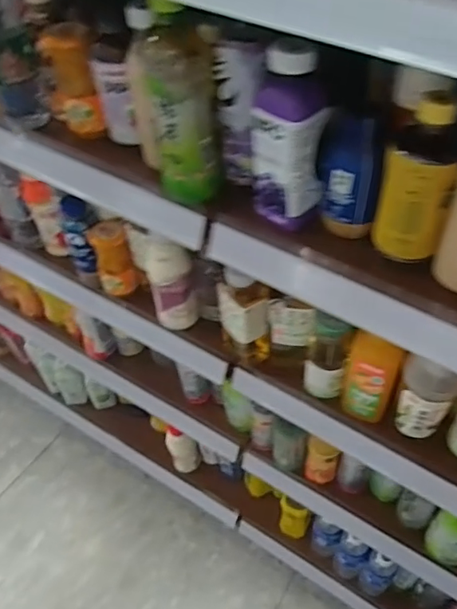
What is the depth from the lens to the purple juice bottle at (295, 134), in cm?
51.3
